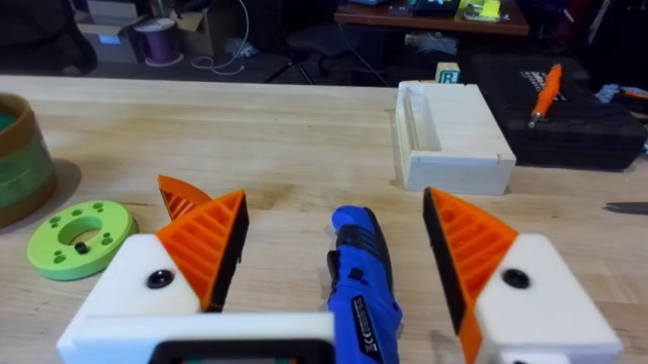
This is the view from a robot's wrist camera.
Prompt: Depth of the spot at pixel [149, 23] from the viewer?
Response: 305.0 centimetres

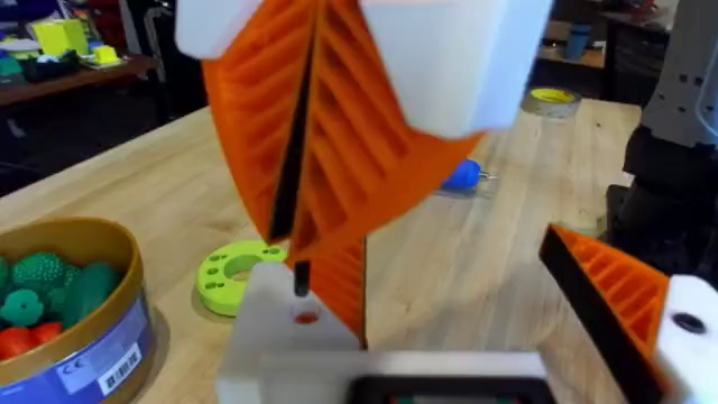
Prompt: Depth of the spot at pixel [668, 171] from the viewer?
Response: 38.7 centimetres

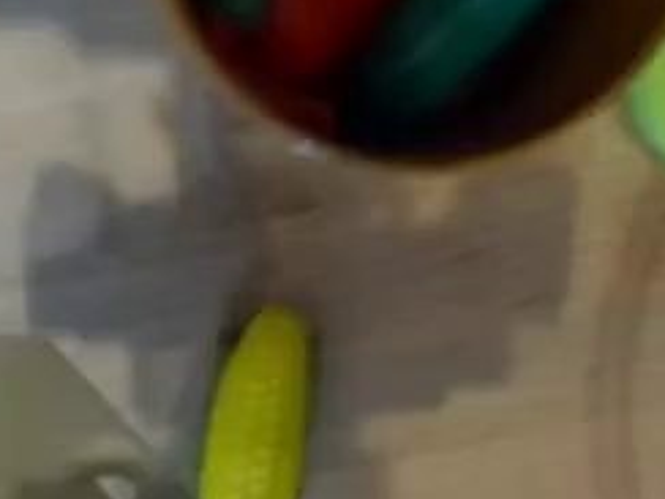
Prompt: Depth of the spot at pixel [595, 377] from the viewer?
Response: 36.6 centimetres

